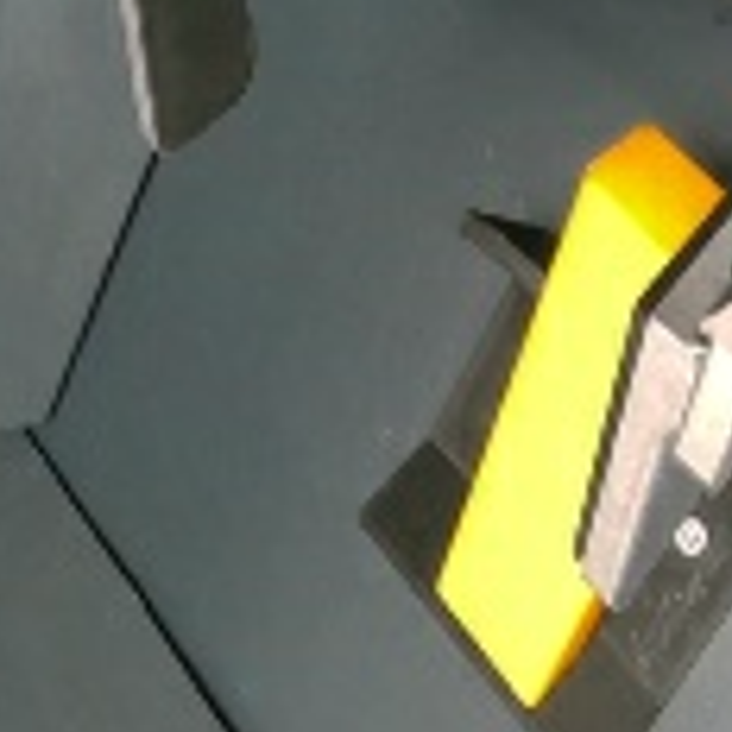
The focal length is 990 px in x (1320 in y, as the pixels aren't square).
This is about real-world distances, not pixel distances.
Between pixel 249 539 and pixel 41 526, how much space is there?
11.9cm

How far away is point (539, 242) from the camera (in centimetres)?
35.0

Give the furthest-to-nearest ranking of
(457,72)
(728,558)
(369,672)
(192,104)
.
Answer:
(369,672)
(457,72)
(728,558)
(192,104)

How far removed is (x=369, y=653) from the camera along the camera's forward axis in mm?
424

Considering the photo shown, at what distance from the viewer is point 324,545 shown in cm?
43.4

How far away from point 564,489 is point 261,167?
205 millimetres

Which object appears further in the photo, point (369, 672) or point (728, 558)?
point (369, 672)

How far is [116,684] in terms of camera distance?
1.518 ft

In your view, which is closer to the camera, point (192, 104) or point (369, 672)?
point (192, 104)

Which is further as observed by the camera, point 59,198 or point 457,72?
point 59,198

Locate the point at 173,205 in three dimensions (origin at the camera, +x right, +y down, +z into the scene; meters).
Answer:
(-0.091, -0.056, 0.470)

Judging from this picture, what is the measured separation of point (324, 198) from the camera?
1.410 ft

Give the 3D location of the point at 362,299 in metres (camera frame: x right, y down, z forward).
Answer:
(-0.002, -0.020, 0.422)

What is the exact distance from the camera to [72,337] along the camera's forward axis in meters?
0.493

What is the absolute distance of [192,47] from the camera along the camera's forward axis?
6.03 inches

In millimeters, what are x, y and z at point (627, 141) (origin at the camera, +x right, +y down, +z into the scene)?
(69, -44, 267)

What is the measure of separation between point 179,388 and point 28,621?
0.115m

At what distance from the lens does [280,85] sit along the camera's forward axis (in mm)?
439

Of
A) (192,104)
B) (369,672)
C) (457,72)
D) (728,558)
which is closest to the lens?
(192,104)

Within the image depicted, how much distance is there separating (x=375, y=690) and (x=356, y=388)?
99 millimetres

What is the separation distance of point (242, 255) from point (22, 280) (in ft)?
0.378

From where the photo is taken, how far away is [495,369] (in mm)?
386

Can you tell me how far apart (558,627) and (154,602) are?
9.32 inches
